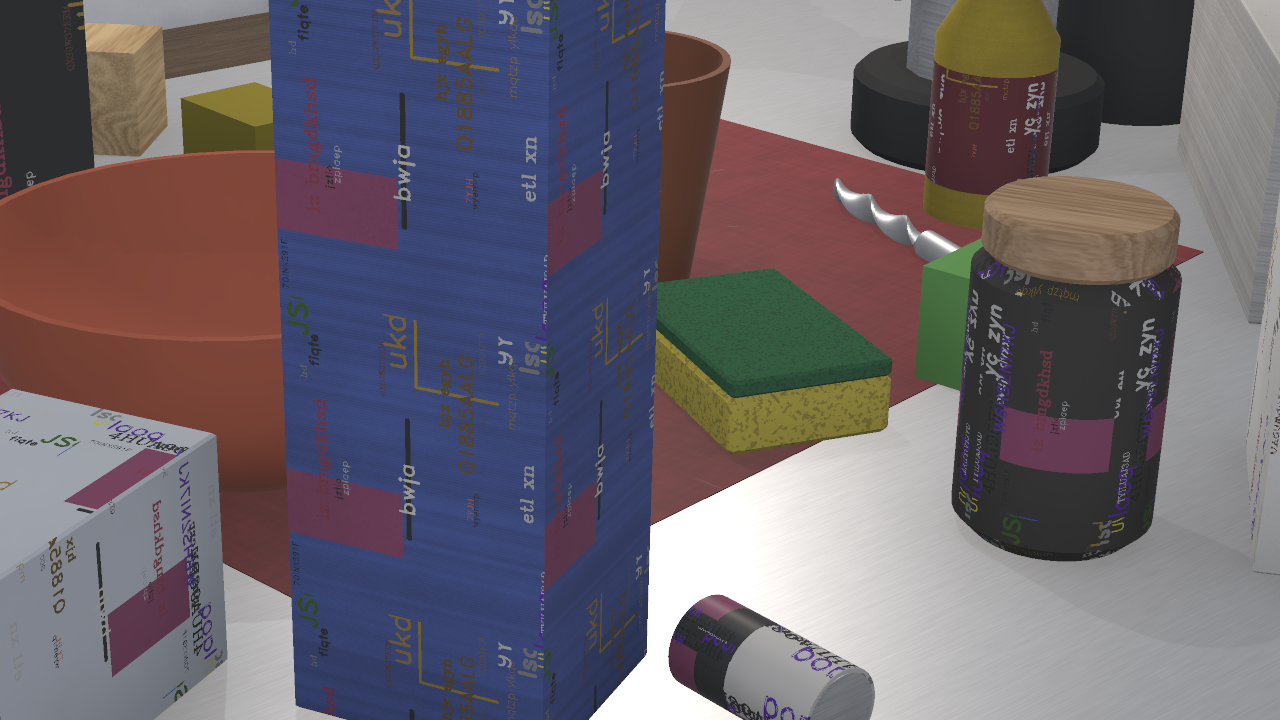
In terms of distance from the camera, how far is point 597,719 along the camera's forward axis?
1.981 ft

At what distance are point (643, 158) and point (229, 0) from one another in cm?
397.2

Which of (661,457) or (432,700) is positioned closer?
(432,700)

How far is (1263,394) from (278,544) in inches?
11.99

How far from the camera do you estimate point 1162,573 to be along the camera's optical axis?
686 millimetres

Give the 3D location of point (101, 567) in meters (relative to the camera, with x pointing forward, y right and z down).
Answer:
(0.562, -0.130, 0.050)

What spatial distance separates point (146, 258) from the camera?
79.6 cm

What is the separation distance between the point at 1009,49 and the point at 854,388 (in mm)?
232

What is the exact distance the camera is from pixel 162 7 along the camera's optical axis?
14.173 ft

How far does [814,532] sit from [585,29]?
0.232 meters

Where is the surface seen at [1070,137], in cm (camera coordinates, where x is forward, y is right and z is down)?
(102.7, 19.0, -9.8)

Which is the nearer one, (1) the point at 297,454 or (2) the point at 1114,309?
(1) the point at 297,454

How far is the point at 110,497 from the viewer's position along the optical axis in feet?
1.850

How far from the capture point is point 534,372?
538 millimetres

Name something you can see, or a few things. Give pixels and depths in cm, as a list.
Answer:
- battery (764, 667): 58.7 cm

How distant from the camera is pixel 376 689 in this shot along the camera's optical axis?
59.1 cm

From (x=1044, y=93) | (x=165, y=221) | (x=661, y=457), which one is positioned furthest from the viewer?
(x=1044, y=93)

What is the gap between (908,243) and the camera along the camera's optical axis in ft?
3.079
